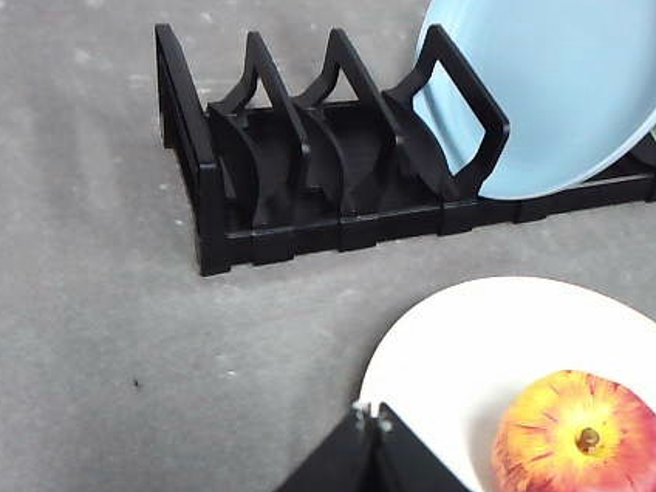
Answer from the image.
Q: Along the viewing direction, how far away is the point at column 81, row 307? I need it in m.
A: 0.363
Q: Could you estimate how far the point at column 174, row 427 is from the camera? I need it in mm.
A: 325
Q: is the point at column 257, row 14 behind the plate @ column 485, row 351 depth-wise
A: Yes
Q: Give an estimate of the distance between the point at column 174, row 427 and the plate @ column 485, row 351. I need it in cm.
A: 16.4
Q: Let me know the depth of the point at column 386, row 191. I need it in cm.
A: 42.9
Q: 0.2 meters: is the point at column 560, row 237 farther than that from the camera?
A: Yes
